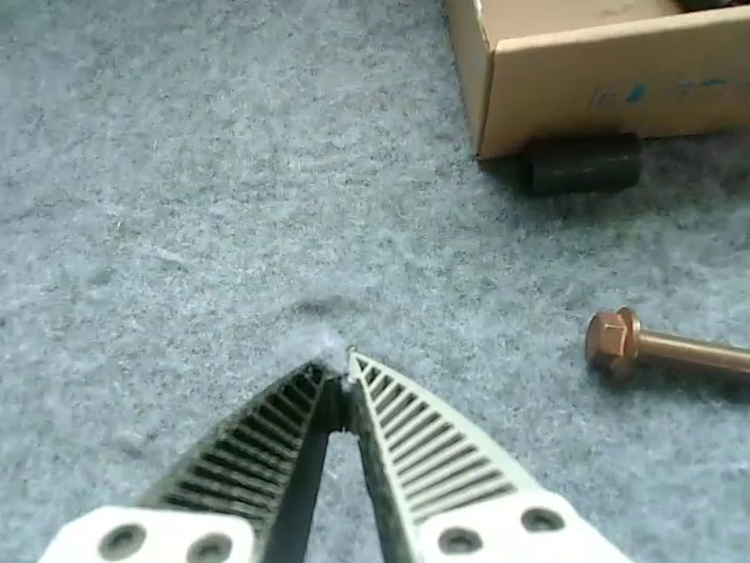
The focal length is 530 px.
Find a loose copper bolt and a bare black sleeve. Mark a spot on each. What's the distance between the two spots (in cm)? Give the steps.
Loose copper bolt: pixel (655, 347), depth ≈ 14.8 cm
Bare black sleeve: pixel (583, 162), depth ≈ 16.9 cm
Offset in the image plane ≈ 5.8 cm
Depth offset = 16.9 − 14.8 = 2.1 cm
Straight-line distance = √(offset in the image plane² + depth offset²) = √(5.8² + 2.1²) = 6.2 cm
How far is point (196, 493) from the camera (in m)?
0.084
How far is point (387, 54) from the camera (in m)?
0.214
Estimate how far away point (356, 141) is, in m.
0.199
